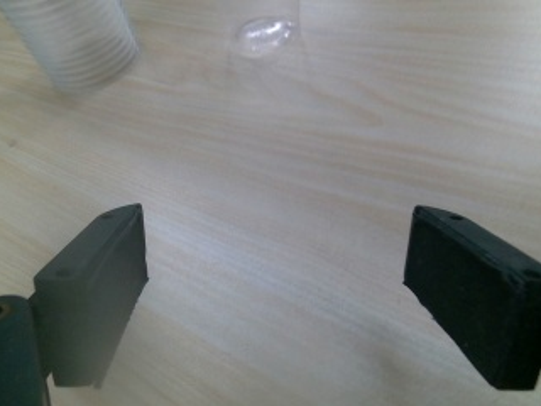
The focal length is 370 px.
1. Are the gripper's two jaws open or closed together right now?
The jaws are wide open, with a large gap between them.
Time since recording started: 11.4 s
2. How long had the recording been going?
The recording had been going for 11.4 seconds.
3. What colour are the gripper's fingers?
Black or very dark grey.
4. The spot at [516, 85] from the single cup at [266, 34], distance? I need it in cm.
Measured in 3D, the distance from the spot at [516, 85] to the single cup at [266, 34] is 14.9 centimetres.
5. Say how far the spot at [278, 356] is from the spot at [212, 381]. I need it in cm.
The distance separating the spot at [278, 356] and the spot at [212, 381] is roughly 2.6 centimetres.
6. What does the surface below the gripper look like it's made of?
It looks like pale wood, or a wood-grain laminate.
